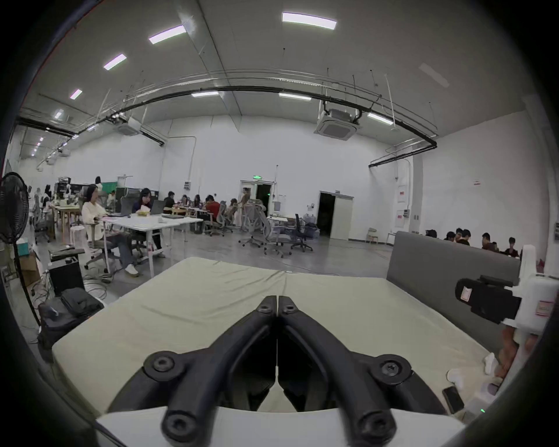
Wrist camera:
* **the spot at [236, 109] vs the spot at [303, 259] nearer camera:** spot at [303, 259]
* **the spot at [417, 158] ↔ the spot at [359, 152] distance (meters):** 2.98
* **sensor-to-spot at [208, 241] distance (meters):** 4.13
* **depth gap the spot at [417, 158] vs the spot at [395, 335] (meters):** 5.01
* **viewer distance to the spot at [307, 168] (meters):** 7.02
* **the spot at [359, 152] distance from lens (meters):** 6.91
